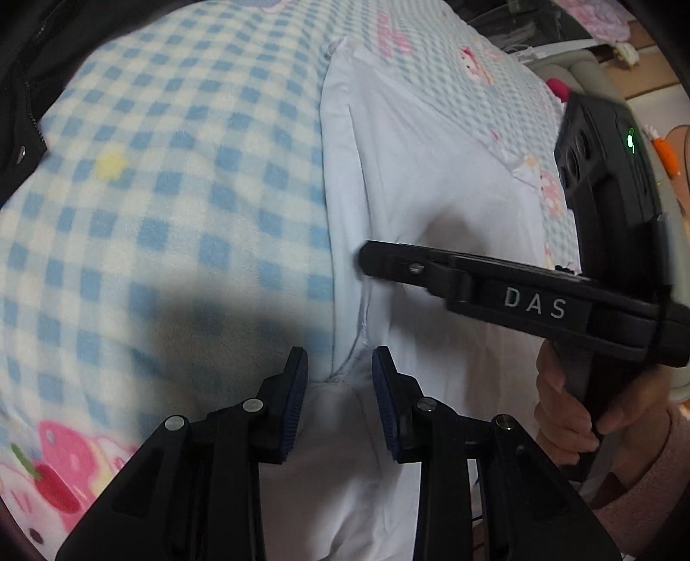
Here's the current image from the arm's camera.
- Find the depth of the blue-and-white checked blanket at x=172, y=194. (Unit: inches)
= 4.7
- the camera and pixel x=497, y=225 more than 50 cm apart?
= no
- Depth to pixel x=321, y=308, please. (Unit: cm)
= 15.4
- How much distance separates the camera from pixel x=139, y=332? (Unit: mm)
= 102
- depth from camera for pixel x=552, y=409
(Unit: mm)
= 83
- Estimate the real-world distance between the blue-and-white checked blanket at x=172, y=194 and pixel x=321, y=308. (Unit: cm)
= 10.8
